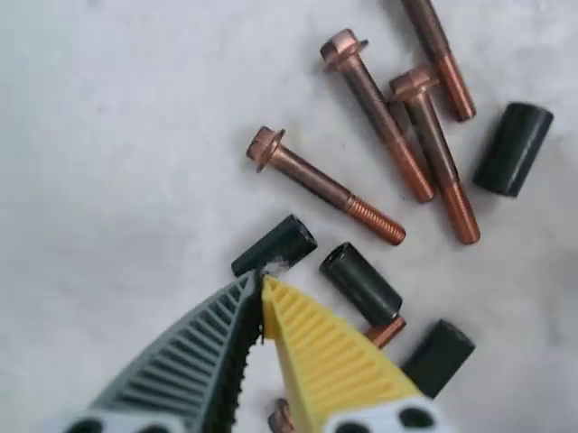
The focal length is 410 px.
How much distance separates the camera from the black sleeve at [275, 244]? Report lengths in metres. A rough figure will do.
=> 0.17 metres
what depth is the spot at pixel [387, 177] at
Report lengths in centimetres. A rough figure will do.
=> 18 centimetres
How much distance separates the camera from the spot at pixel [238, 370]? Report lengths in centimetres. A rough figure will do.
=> 10 centimetres
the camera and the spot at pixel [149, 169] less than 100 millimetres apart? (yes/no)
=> no
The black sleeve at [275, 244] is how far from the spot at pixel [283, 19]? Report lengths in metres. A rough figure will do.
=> 0.10 metres
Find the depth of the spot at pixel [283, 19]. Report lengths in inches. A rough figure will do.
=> 7 inches
